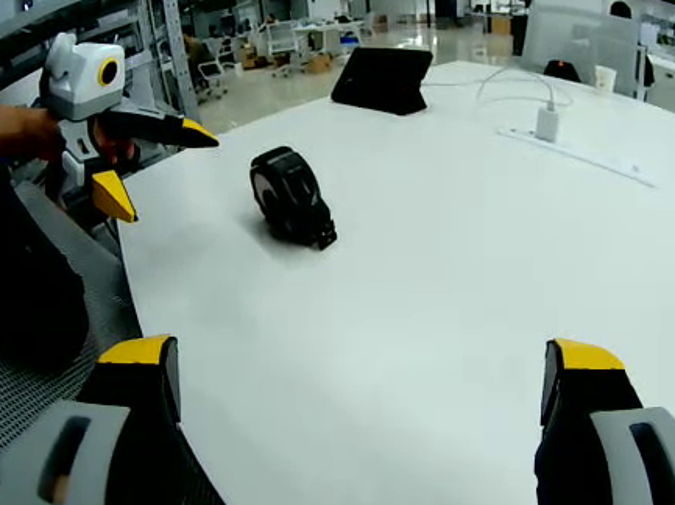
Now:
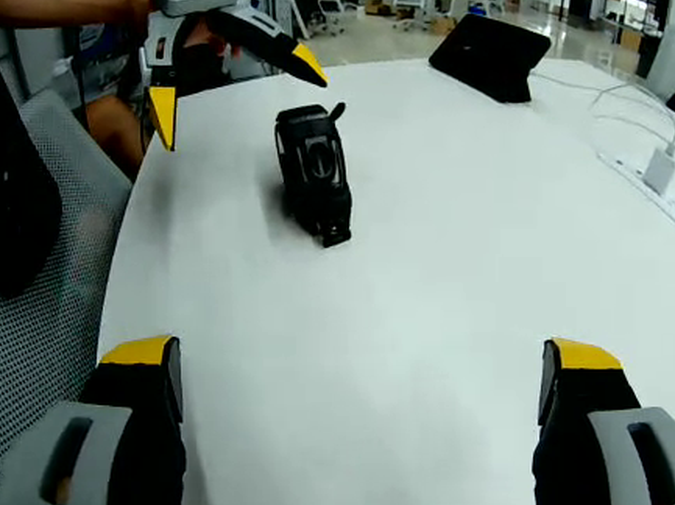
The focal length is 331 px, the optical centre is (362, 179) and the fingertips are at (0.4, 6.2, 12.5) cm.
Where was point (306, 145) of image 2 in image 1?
[290, 174]
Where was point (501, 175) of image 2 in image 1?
[424, 167]
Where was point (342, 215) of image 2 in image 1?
[327, 222]
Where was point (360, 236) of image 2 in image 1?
[343, 236]
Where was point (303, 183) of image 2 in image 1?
[293, 204]
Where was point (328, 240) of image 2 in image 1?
[322, 244]
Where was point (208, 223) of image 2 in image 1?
[206, 264]
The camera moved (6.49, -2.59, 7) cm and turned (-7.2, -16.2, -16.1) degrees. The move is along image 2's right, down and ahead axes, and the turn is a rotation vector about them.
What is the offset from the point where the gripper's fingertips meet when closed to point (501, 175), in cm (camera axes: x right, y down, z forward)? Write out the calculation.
Same point in image 1: (424, 167)
Lens distortion: too large to triangulate
Estimated depth: about 33.1 cm
Right of the camera: about 14.8 cm
Down from the camera: about -0.4 cm
Offset = (right, down, depth) - fingertips = (14.8, -0.4, 33.1) - (0.4, 6.2, 12.5) = (14.4, -6.6, 20.6) cm
Between the fingers? no
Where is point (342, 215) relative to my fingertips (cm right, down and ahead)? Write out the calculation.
Same point in image 1: (327, 222)
Lens distortion: small
Without the rotation = (327, 222) rotated by (7.2, 16.2, 16.1) degrees = (415, 182)
Shift in x = 415 - 342 = 73 px
Pixels from centre = 415 - 362 = 53 px
Depth = (focal length * move right - pixels from centre * move ahead) / shift = (331 * 6.49 - 53 * 7) / 73 = (2148.19 - 371) / 73 = 1777.19 / 73 = 24.3 cm
Right of the camera = (x - centre x) * depth / focal length = (342 - 362) * 24.3 / 331 = -1.5 cm
Down from the camera = (y - centre y) * depth / focal length = (215 - 179) * 24.3 / 331 = 2.6 cm
Offset = (right, down, depth) - fingertips = (-1.5, 2.6, 24.3) - (0.4, 6.2, 12.5) = (-1.9, -3.6, 11.8) cm
Between the fingers? no
